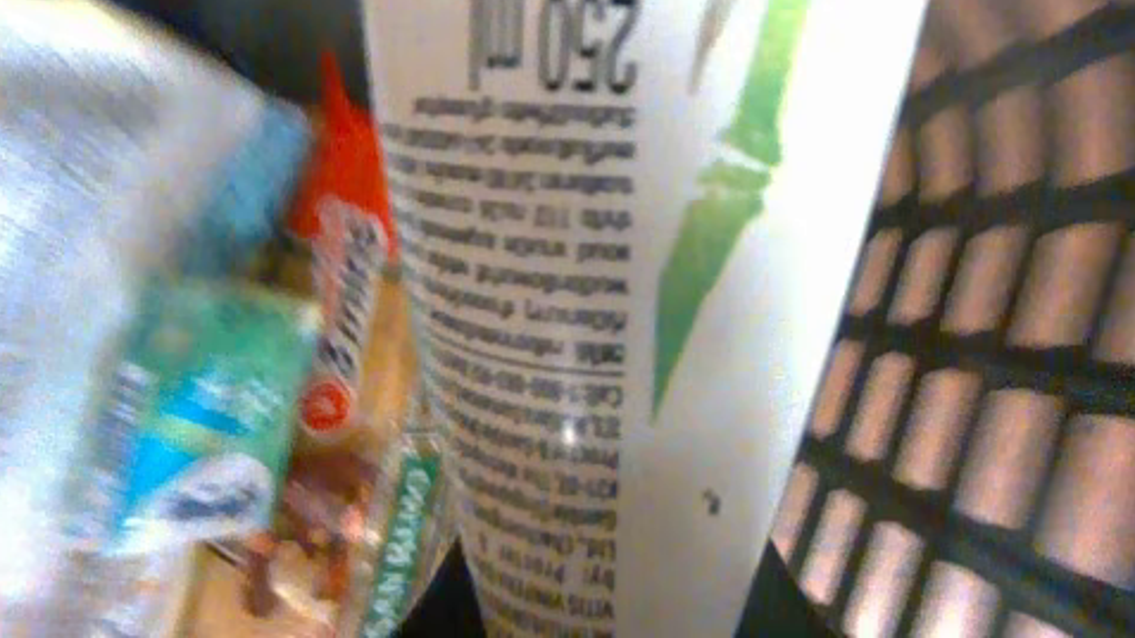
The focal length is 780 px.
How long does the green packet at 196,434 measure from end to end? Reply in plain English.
I'd put the green packet at 196,434 at 3.0 in.
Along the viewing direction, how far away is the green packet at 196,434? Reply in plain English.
Roughly 8.8 in.
